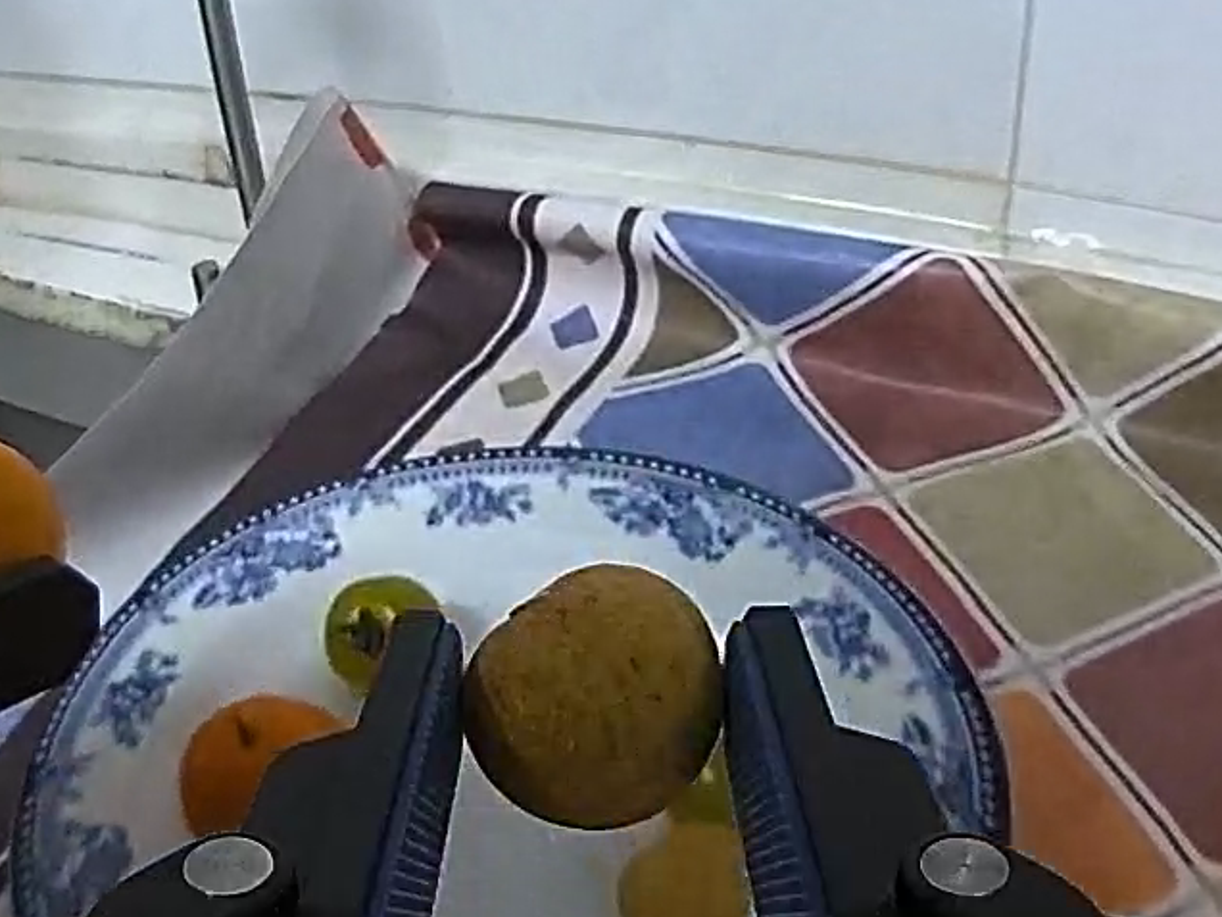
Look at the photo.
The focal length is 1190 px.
(1) If a hand at the photo's centre retreats from the patterned cloth located at 1209,548, does it go right or left?
Solution: Left
(2) With 12 o'clock as straight ahead, which is closer to the direction of the patterned cloth located at 1209,548 for a viewer at the camera looking where it looks: 9 o'clock or 3 o'clock?
Solution: 3 o'clock
